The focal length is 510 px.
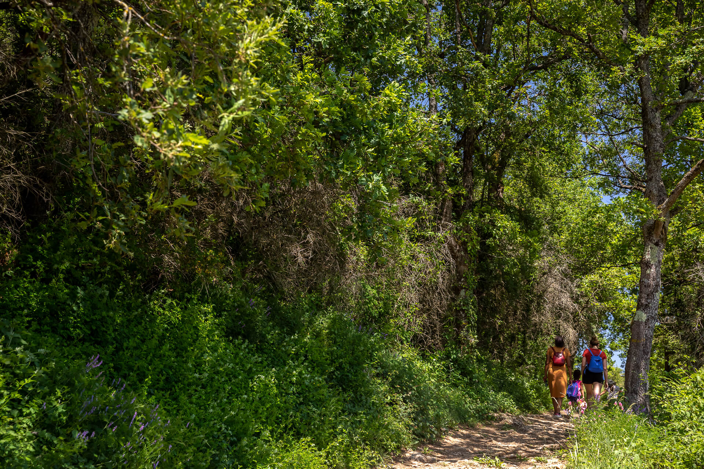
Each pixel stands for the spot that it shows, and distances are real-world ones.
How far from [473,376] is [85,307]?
1026 cm

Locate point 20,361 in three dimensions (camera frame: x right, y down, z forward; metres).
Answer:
(-2.46, 0.94, 3.81)

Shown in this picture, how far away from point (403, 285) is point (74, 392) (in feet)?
26.8

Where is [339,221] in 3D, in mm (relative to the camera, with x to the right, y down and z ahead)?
(-221, -228, 8977)

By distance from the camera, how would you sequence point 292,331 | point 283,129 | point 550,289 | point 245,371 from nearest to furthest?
point 283,129, point 245,371, point 292,331, point 550,289

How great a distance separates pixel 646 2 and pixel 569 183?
10974 millimetres

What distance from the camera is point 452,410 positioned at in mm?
10383

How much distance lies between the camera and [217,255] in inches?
276

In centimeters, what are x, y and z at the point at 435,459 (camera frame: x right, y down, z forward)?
(126, 340, 776)

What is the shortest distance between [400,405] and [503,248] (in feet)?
24.5

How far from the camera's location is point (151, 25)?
3.78m

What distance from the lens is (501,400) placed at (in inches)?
504

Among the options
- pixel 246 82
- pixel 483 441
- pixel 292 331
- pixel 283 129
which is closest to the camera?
pixel 246 82

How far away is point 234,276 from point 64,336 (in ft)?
9.97

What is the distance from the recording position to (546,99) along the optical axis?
13.1 metres

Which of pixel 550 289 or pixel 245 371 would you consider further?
pixel 550 289

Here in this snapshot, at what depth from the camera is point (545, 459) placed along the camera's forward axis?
7.31 meters

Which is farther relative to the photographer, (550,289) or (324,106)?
(550,289)

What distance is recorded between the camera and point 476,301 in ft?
46.7

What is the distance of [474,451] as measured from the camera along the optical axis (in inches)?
331

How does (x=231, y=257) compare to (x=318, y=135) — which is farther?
(x=231, y=257)

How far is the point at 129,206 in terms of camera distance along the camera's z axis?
4402mm

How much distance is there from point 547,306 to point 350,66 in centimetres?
1080
